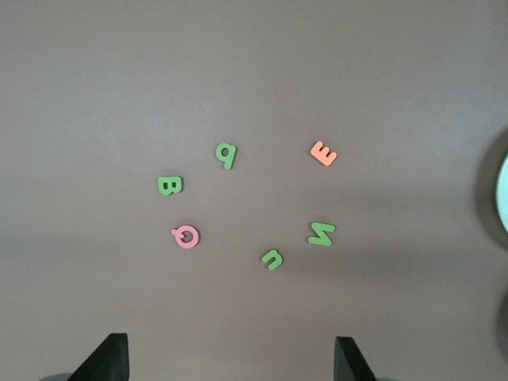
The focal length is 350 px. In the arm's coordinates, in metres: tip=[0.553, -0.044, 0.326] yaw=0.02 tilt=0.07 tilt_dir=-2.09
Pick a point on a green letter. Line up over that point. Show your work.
Green letter: pixel (170, 185)
Spot straight below the gripper: (255, 230)
Error right in the picture: about -0.114 m
Error up in the picture: about 0.066 m
Picture right, in the arm's axes = (cos(yaw), sin(yaw)) = (cos(0.02), sin(0.02)) = (1.000, 0.020)
Picture up, in the arm's axes = (-sin(yaw), cos(yaw)) = (-0.020, 1.000)
Move = error right * picture right + error up * picture up = -0.114 * (1.000, 0.020) + 0.066 * (-0.020, 1.000) = (-0.115, 0.064) m
New position = tip + move = (0.553, -0.044) + (-0.115, 0.064) = (0.438, 0.020) m
Distance to move = sqrt((-0.115)^2 + 0.064^2) = 0.132 m
Lined up before the move (within 0.02 m)? 0.132 >= 0.02, so no
